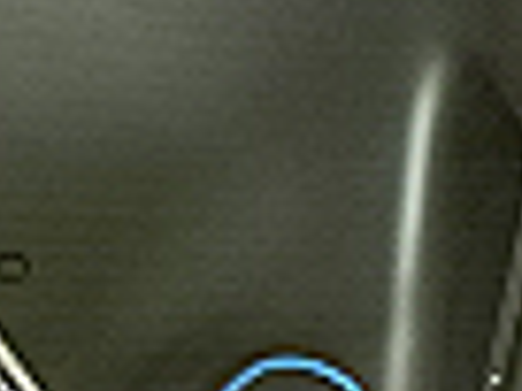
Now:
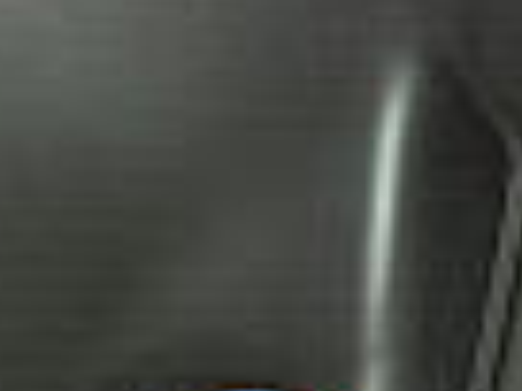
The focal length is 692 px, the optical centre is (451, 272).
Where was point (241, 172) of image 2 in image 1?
[287, 156]
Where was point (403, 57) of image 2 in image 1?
[436, 54]
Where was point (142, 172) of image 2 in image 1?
[200, 155]
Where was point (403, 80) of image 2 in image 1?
[434, 75]
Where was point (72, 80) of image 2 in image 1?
[142, 71]
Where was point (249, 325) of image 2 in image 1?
[291, 297]
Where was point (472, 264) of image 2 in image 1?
[495, 245]
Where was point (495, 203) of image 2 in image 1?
[517, 188]
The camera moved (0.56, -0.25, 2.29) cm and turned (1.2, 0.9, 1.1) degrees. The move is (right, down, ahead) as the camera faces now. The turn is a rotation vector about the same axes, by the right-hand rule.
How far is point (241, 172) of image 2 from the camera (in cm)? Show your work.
Same point in image 1: (287, 156)
Lens distortion: small
With the camera's turn undone = (287, 156) rotated by (-1.2, -0.9, -1.1) degrees = (274, 174)
Disparity in x = 274 - 241 = 33 px
Pixels from centre = 274 - 451 = -177 px
Depth = (focal length × move right - pixels from centre × move ahead) / disparity = (692 × 0.56 - (-177) × 2.29) / 33 = (387.52 - (-405.33)) / 33 = 792.85 / 33 = 24.0 cm
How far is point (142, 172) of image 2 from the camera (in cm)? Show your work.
Same point in image 1: (200, 155)
Lens distortion: small
With the camera's turn undone = (200, 155) rotated by (-1.2, -0.9, -1.1) degrees = (186, 174)
Disparity in x = 186 - 142 = 44 px
Pixels from centre = 186 - 451 = -265 px
Depth = (focal length × move right - pixels from centre × move ahead) / disparity = (692 × 0.56 - (-265) × 2.29) / 44 = (387.52 - (-606.85)) / 44 = 994.37 / 44 = 22.6 cm
